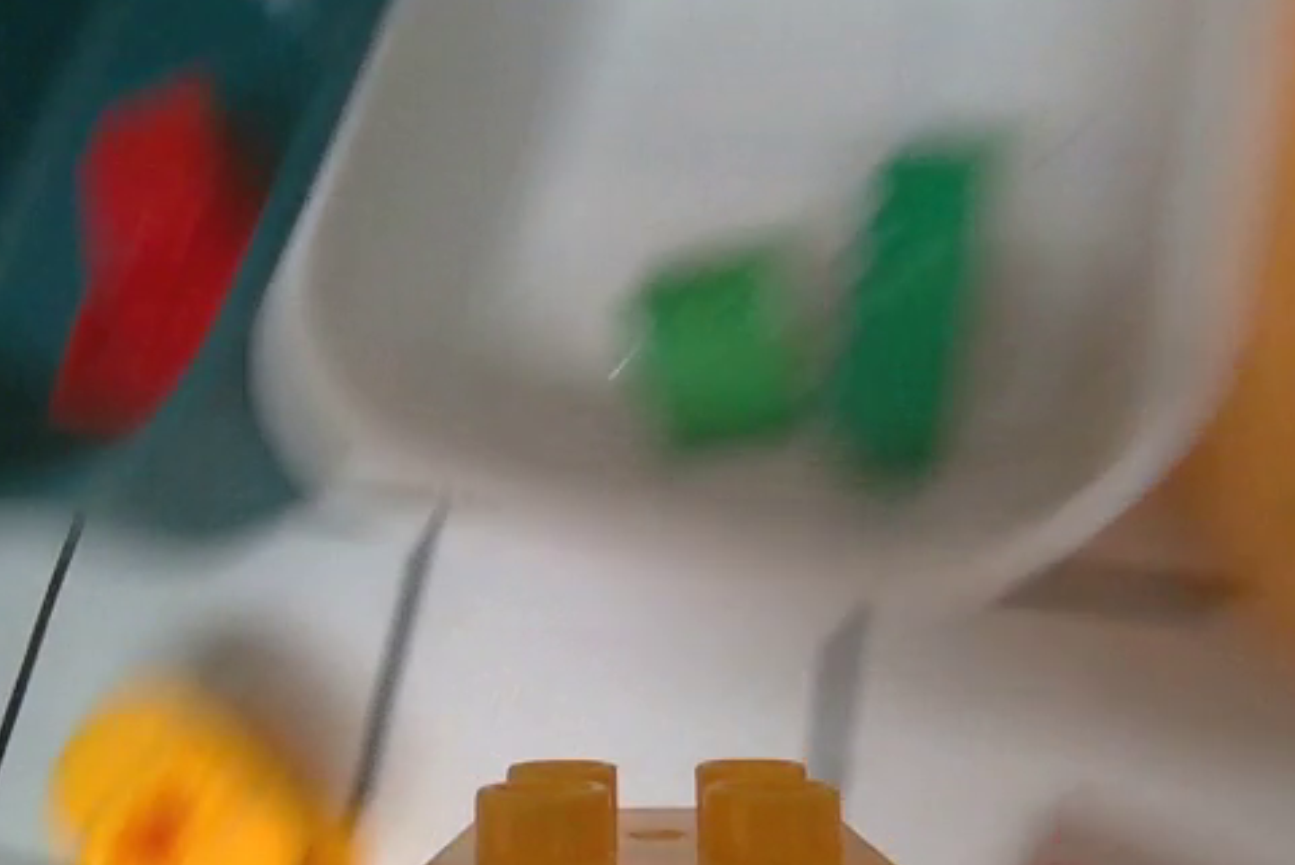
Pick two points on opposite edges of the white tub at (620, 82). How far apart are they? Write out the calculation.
Physical size ≈ 18.9 cm
Opposite edges: (342, 132), (1246, 272)
Size in the image = √((1246 − 342)² + (272 − 132)²) = 915 px
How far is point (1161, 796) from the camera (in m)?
0.20
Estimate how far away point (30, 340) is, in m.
0.29
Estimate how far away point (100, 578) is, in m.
0.27
